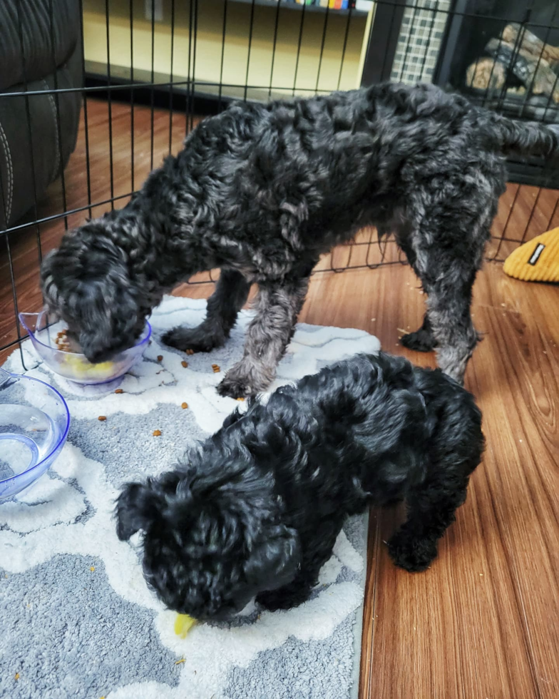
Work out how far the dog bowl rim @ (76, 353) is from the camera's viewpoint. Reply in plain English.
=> 76.5 cm.
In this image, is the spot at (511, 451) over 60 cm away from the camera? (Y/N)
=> Y
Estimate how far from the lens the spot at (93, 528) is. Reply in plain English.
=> It's roughly 65.3 cm from the lens.
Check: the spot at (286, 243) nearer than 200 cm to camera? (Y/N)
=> Y
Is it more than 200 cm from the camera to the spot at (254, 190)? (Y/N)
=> N
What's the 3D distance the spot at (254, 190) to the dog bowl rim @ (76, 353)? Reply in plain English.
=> About 24.8 cm.
